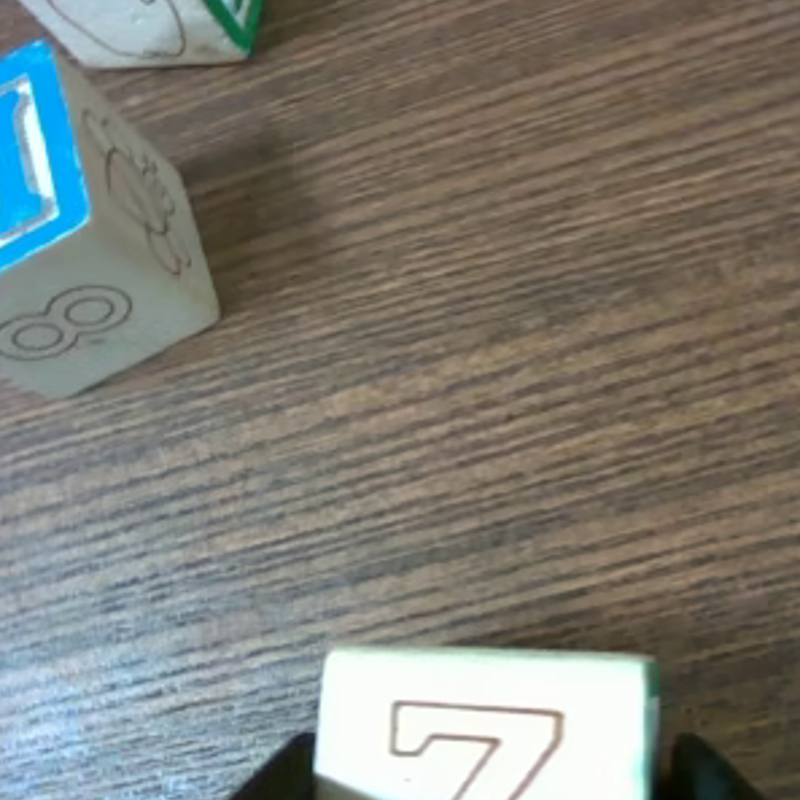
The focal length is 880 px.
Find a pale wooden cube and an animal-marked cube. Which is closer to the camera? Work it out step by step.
Pale wooden cube: at (488, 744), depth ≈ 8.1 cm
Animal-marked cube: at (33, 230), depth ≈ 10.5 cm
Depths: 8.1 < 10.5
Answer: pale wooden cube
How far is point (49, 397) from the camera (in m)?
0.14
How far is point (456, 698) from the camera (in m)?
0.08
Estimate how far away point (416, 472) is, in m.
0.12
